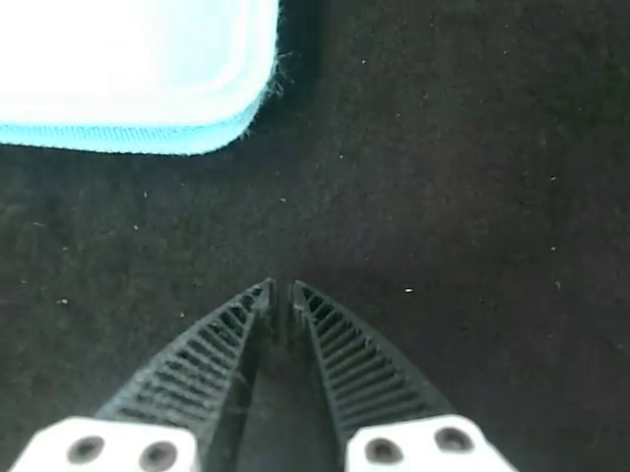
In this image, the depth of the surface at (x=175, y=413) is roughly 3.4 inches.
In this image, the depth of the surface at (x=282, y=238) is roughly 6.0 inches.
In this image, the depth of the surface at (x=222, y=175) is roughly 6.1 inches.
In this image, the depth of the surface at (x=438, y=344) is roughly 5.9 inches.
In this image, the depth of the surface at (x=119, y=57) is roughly 6.1 inches.
